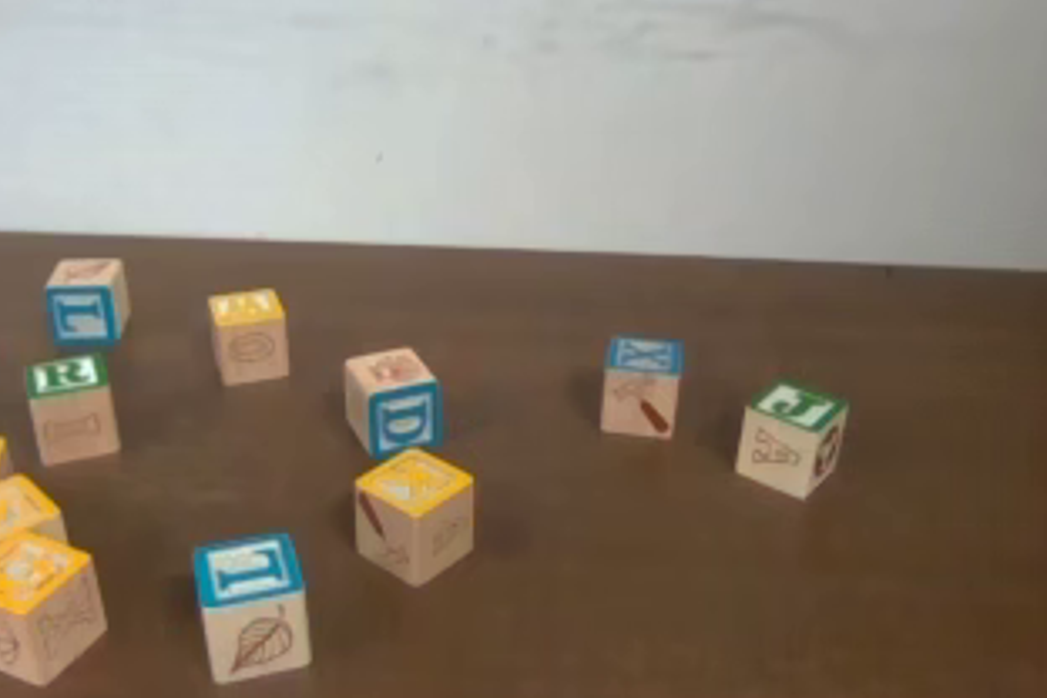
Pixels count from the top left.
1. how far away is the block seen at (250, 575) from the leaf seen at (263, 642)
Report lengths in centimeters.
About 2.1cm.
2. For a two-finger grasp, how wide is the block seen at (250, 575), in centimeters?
About 3.0cm.
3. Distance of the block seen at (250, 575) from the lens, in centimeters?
About 32.9cm.
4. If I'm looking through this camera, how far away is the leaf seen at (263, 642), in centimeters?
About 33.1cm.
